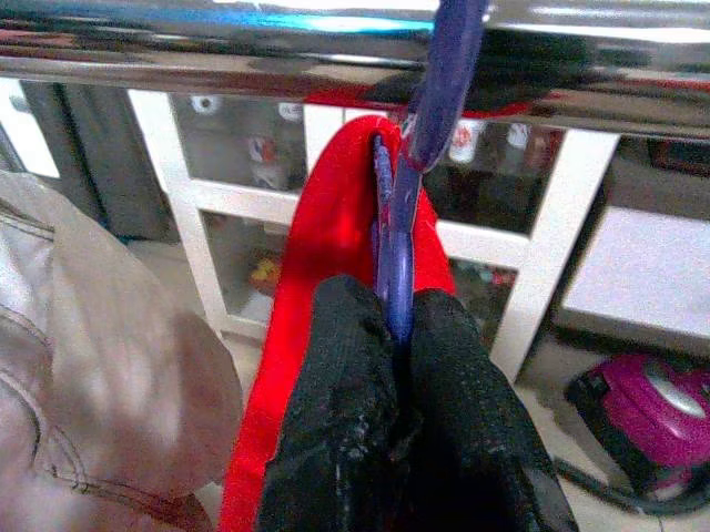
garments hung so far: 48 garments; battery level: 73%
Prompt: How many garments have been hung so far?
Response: 48 garments

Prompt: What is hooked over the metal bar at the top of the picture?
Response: A purple hanger

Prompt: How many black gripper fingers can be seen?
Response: There are two black gripper fingers.

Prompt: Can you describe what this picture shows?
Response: A black gripper holds a purple hanger with a red garment on it at a shiny metal rail, with beige clothing to the left and a white-framed glass cabinet behind.

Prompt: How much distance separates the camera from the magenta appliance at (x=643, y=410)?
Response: About 82cm.

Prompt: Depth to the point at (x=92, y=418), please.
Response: About 26cm.

